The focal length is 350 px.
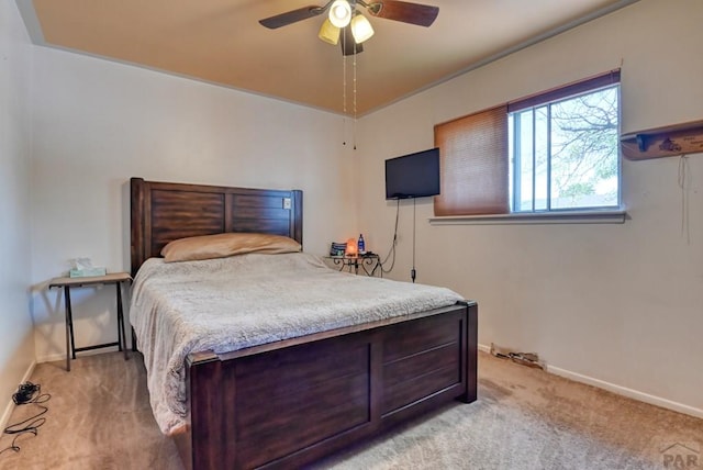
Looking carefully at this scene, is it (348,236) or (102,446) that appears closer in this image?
(102,446)

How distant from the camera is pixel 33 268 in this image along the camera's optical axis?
2.79m

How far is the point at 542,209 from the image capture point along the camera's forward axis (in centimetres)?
276

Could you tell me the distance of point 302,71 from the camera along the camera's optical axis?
327 centimetres

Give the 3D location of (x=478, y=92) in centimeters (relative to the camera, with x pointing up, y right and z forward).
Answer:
(128, 114, 316)

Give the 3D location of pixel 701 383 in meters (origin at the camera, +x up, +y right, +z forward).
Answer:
(-0.84, 1.98, 1.99)

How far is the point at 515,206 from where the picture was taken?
2936 mm

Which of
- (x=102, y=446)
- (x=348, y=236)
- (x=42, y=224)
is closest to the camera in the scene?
(x=102, y=446)

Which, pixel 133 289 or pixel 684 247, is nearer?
pixel 684 247

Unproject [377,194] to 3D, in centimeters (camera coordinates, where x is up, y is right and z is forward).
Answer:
(49, 32, 432)

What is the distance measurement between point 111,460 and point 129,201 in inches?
87.2

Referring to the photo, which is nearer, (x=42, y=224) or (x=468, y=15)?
(x=468, y=15)

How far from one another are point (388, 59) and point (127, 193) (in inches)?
102

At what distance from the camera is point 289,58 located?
3.02 m

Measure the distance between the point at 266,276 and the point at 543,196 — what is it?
2336 mm

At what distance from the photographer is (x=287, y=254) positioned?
3.48 metres

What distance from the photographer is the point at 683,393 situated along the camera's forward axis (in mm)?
2047

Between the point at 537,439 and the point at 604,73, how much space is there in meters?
2.33

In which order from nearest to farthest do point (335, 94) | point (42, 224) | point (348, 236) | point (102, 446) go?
point (102, 446) → point (42, 224) → point (335, 94) → point (348, 236)

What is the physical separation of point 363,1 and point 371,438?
237 cm

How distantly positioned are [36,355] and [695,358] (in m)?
4.60

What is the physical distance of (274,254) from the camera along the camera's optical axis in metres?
3.42

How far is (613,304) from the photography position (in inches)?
92.0
